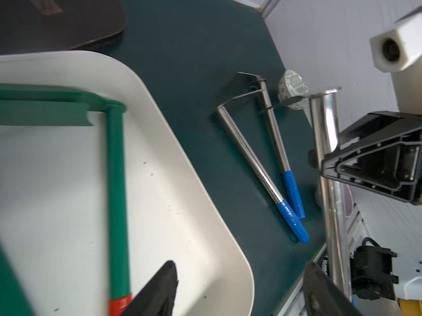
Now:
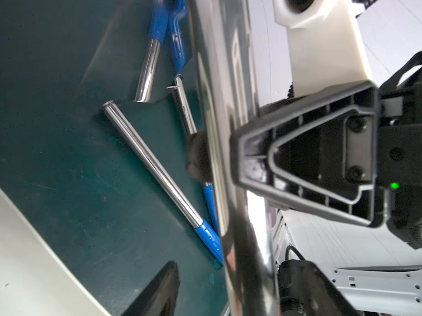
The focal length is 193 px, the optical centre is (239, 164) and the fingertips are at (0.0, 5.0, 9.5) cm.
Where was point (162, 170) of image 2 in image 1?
[254, 156]
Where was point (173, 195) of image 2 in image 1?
[261, 176]
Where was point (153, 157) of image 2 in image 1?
[247, 146]
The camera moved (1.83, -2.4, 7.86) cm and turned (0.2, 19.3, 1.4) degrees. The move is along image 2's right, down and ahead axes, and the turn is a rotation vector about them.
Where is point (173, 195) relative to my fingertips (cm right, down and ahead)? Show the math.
Same point in image 1: (261, 176)
Lens distortion: small
Without the rotation = (261, 176) rotated by (-0.2, -19.3, -1.4) degrees = (195, 177)
Parallax in x = 195 - 173 = 22 px
Pixels from centre = 195 - 239 = -44 px
Depth = (focal length × move right - pixels from centre × move ahead) / parallax = (193 × 1.83 - (-44) × 7.86) / 22 = (353.19 - (-345.84)) / 22 = 699.03 / 22 = 31.8 cm
Right of the camera ≈ -10.9 cm
Down from the camera ≈ 4.9 cm
From the fingertips = (right, down, depth) - fingertips = (-10.9, 4.9, 31.8) - (0.0, 5.0, 9.5) = (-10.9, -0.1, 22.3) cm
Between the fingers? no
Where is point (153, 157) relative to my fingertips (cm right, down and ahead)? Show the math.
Same point in image 1: (247, 146)
Lens distortion: small
Without the rotation = (247, 146) rotated by (-0.2, -19.3, -1.4) degrees = (180, 147)
Parallax in x = 180 - 153 = 27 px
Pixels from centre = 180 - 239 = -59 px
Depth = (focal length × move right - pixels from centre × move ahead) / parallax = (193 × 1.83 - (-59) × 7.86) / 27 = (353.19 - (-463.74)) / 27 = 816.93 / 27 = 30.3 cm
Right of the camera = (x - centre x) × depth / focal length = (153 - 239) × 30.3 / 193 = -13.5 cm
Down from the camera = (y - centre y) × depth / focal length = (157 - 164) × 30.3 / 193 = -1.1 cm
From the fingertips = (right, down, depth) - fingertips = (-13.5, -1.1, 30.3) - (0.0, 5.0, 9.5) = (-13.5, -6.1, 20.8) cm
Between the fingers? no
